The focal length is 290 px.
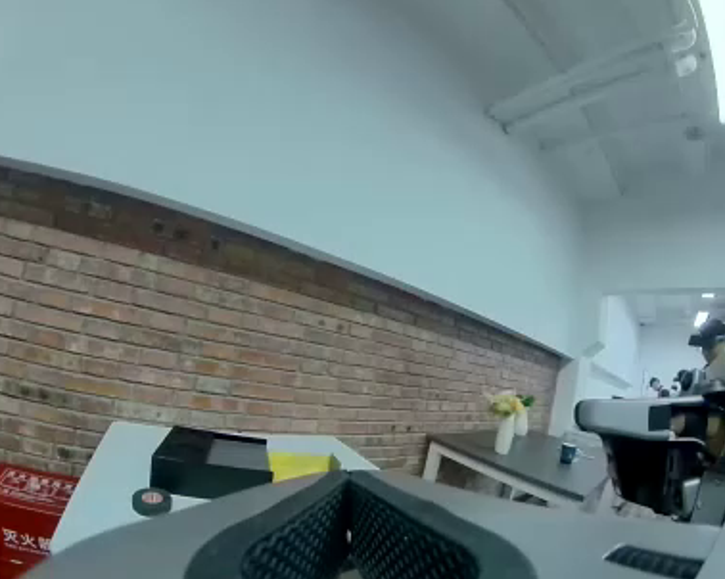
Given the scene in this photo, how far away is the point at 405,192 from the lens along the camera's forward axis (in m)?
1.195

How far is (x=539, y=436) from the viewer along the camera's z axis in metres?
1.655

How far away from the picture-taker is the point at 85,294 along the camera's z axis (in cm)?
63.7

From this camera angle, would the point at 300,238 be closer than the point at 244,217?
No

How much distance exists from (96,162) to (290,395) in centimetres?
95.3

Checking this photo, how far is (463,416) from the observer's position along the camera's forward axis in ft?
5.033

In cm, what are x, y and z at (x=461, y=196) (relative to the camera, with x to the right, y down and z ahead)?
(49.2, -47.1, 141.9)

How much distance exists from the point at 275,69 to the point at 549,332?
2290 millimetres

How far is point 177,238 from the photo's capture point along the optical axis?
81.1cm

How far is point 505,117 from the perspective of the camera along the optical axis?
5.681 ft

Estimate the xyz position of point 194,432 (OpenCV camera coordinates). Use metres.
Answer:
(-0.409, 0.341, 0.583)

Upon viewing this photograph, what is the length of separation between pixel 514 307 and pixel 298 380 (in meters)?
1.354

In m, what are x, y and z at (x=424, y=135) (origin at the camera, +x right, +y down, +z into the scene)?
(0.295, -0.729, 1.305)

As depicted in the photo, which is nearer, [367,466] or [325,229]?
[367,466]

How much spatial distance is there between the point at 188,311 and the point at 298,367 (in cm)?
42.5

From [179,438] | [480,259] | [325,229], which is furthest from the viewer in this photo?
[480,259]

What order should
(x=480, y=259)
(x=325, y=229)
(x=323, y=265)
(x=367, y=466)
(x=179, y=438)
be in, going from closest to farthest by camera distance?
(x=179, y=438) → (x=367, y=466) → (x=325, y=229) → (x=323, y=265) → (x=480, y=259)

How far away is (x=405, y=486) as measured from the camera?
0.285 ft

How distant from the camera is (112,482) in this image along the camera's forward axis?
0.364m

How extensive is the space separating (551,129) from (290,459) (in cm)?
273.3

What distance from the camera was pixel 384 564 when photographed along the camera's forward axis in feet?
0.228

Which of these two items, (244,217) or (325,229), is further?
(325,229)

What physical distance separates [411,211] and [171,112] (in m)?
0.925
